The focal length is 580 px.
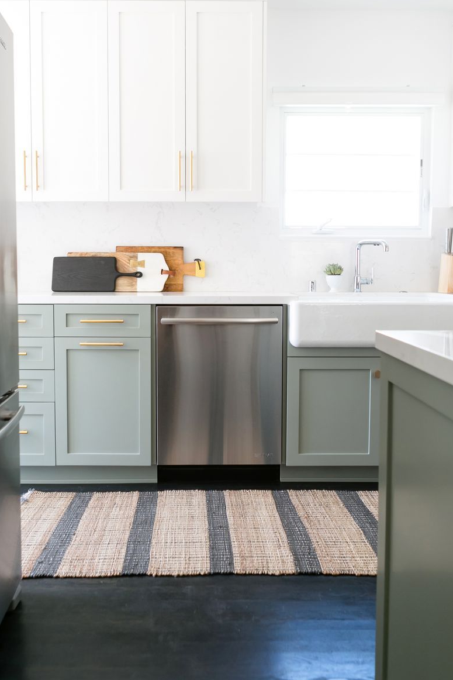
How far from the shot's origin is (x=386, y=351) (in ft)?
3.95

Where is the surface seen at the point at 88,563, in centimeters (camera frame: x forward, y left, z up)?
(211, 49, -79)

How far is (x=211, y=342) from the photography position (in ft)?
9.26

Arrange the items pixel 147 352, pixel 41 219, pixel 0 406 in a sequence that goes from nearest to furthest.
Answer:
pixel 0 406
pixel 147 352
pixel 41 219

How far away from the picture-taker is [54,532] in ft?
7.72

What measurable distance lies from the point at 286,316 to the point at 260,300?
15 centimetres

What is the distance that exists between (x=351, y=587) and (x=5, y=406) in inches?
50.0

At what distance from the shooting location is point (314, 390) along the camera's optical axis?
2851mm

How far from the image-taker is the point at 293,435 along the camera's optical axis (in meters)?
2.86

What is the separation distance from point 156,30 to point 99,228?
1.10 metres

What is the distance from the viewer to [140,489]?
2845 millimetres

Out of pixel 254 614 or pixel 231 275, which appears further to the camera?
pixel 231 275

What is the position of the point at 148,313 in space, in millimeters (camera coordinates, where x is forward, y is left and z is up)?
(2798, 376, 131)

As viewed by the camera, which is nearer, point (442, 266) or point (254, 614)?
point (254, 614)

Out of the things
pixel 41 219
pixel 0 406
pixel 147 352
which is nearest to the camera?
pixel 0 406

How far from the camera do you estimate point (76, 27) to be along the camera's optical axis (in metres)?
2.93

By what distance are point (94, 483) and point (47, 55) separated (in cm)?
220

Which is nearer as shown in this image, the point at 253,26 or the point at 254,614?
the point at 254,614

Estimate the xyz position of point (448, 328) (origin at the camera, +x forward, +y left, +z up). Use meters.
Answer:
(2.70, -1.02, 0.06)

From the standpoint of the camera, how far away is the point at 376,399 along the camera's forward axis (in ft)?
9.36

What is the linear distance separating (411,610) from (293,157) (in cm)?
279

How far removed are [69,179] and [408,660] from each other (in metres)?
2.68

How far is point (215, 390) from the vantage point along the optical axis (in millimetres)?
2841
